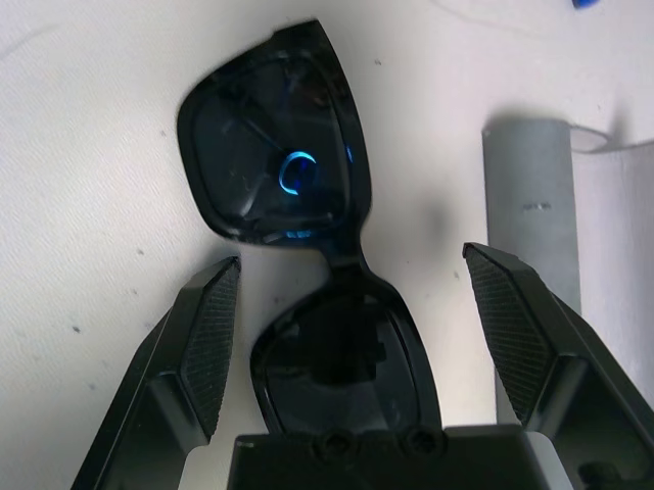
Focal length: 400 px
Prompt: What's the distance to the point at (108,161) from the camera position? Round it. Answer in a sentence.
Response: The point at (108,161) appears at a camera distance of 13 centimetres.

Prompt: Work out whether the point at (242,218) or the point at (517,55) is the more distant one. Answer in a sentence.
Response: Of the point at (242,218) and the point at (517,55), the one with the larger depth is the point at (517,55).

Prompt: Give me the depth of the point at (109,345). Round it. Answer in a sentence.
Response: The image puts the point at (109,345) at a depth of 12 centimetres.

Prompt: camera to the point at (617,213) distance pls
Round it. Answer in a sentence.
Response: The point at (617,213) has a depth from the camera of 21 centimetres.

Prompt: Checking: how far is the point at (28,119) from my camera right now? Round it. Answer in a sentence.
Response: The distance from the camera to the point at (28,119) is 12 centimetres.

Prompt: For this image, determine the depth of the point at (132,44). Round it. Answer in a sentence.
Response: From the viewpoint of this photo, the point at (132,44) is 13 centimetres away.

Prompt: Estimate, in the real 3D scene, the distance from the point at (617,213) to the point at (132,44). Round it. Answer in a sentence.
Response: The distance separating the point at (617,213) and the point at (132,44) is roughly 23 centimetres.

